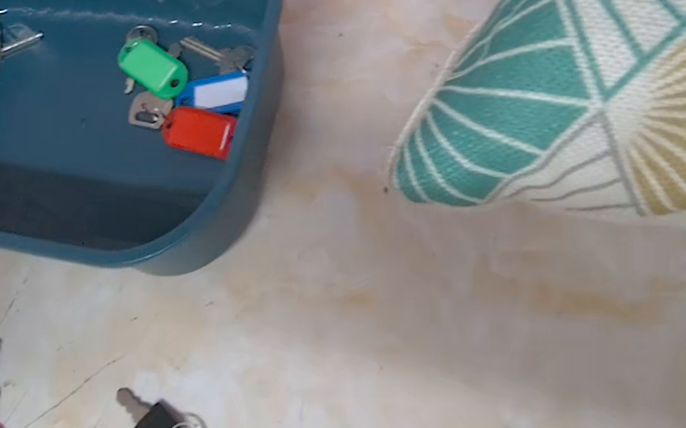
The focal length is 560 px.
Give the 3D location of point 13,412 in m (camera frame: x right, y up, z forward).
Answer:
(-0.158, -0.089, 0.255)

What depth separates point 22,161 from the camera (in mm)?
297

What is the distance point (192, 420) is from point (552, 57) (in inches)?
7.79

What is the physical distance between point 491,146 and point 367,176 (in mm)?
106

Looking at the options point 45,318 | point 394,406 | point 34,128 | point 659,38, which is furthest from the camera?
point 34,128

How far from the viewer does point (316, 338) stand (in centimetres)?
25.6

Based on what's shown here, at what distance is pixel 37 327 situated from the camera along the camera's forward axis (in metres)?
0.268

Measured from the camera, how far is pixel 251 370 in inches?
9.97

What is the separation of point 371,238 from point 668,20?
146 mm

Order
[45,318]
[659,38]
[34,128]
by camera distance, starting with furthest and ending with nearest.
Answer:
[34,128] → [45,318] → [659,38]

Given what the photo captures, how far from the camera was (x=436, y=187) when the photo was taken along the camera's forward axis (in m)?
0.192

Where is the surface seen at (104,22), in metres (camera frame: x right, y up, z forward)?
(-0.147, 0.110, 0.320)

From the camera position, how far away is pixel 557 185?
0.607ft

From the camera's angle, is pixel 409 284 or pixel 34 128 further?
pixel 34 128

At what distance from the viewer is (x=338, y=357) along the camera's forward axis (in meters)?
0.253

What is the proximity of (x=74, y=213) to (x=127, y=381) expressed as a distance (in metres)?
0.089

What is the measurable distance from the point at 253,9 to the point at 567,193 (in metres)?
0.180

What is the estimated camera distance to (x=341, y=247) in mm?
268

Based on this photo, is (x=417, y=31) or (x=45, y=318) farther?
(x=417, y=31)

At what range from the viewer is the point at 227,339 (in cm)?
25.8

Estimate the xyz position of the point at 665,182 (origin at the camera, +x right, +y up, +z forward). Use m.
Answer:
(0.095, 0.009, 0.180)

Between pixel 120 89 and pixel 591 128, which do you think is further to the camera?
pixel 120 89

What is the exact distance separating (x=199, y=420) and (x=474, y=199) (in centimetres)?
15.0
